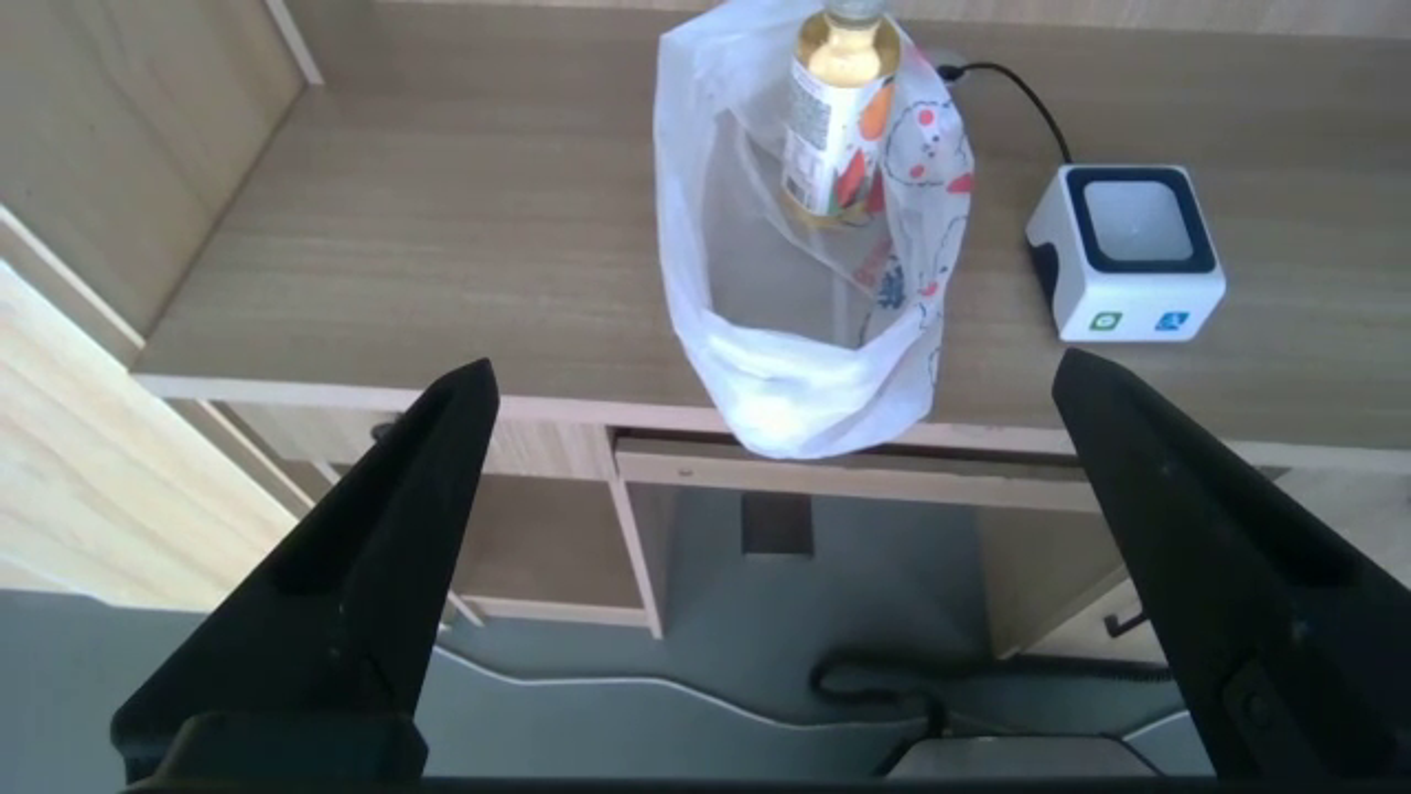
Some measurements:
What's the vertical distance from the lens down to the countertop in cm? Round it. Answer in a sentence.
It's 40 cm up.
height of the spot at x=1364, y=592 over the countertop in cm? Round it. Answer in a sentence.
It's 33 cm up.
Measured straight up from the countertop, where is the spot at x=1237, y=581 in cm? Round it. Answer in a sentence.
Its height is 32 cm.
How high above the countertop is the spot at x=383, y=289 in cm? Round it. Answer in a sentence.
Its height is 0 cm.
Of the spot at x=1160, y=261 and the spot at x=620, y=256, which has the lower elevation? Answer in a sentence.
It's the spot at x=620, y=256.
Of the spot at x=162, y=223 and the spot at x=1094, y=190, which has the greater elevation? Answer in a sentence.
The spot at x=1094, y=190 is higher.
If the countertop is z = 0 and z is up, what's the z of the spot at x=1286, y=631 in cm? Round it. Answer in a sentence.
Its height is 32 cm.
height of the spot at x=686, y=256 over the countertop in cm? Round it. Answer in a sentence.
Its height is 10 cm.
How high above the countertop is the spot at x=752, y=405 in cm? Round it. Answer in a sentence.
Its height is 6 cm.
